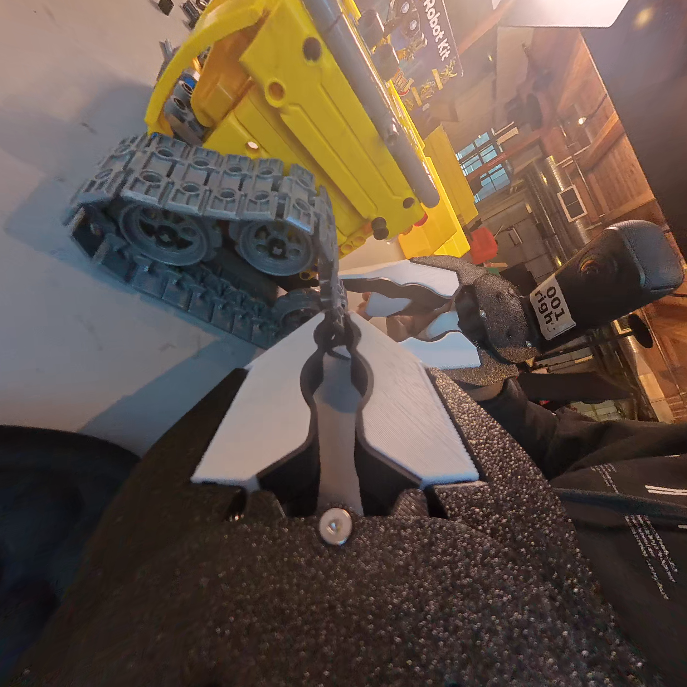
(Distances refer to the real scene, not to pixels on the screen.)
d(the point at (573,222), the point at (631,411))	330.5 centimetres
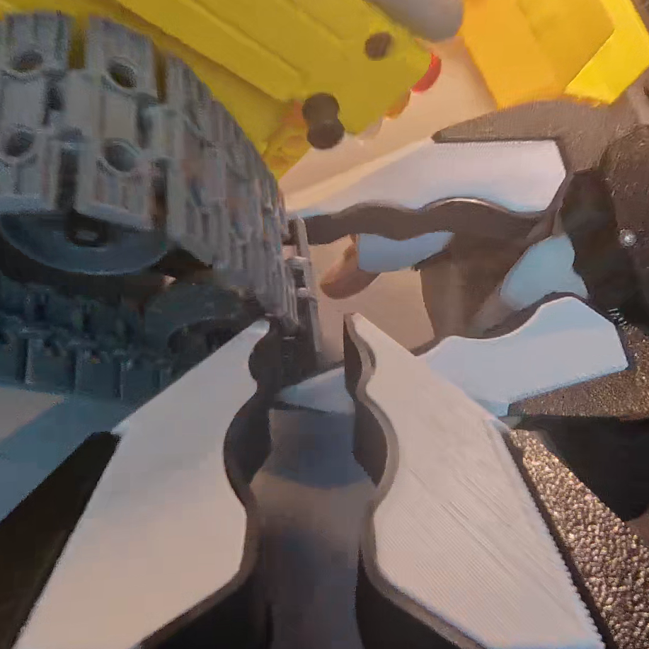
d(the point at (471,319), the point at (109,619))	17.9 centimetres
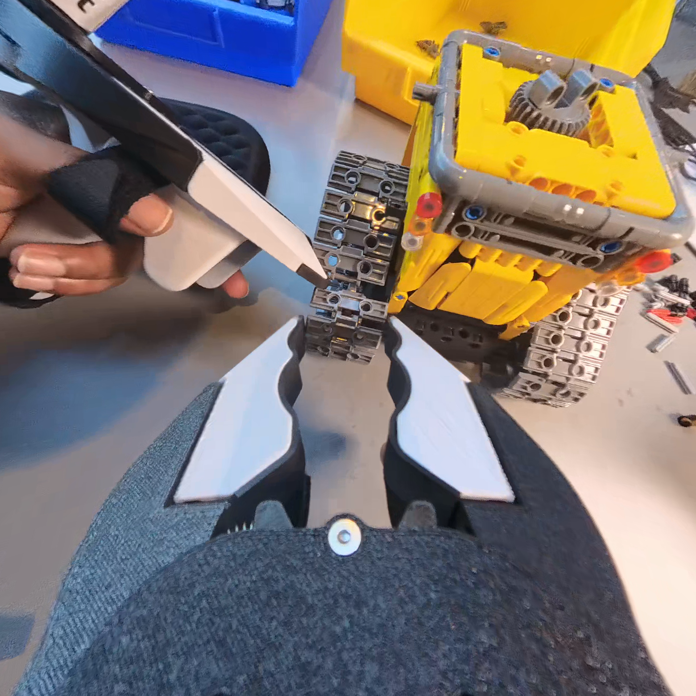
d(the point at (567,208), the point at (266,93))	30.6 centimetres
